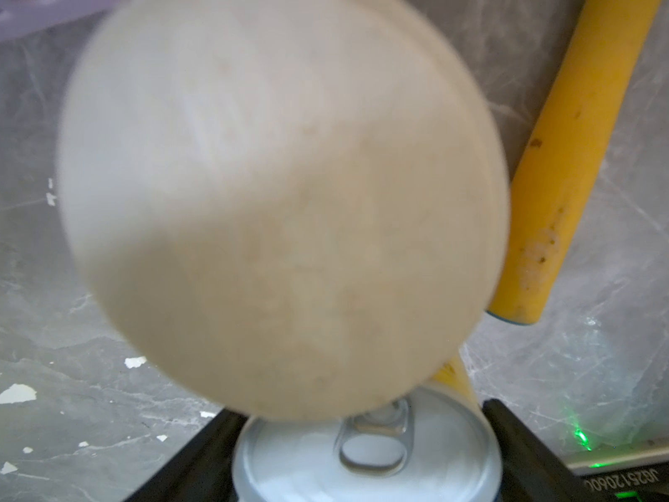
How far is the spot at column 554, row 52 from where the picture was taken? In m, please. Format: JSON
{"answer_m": 0.088}
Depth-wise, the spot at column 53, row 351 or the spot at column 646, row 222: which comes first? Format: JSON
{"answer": "spot at column 646, row 222"}
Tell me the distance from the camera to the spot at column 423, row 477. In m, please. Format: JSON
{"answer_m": 0.073}
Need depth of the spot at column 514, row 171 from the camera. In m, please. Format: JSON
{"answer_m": 0.102}
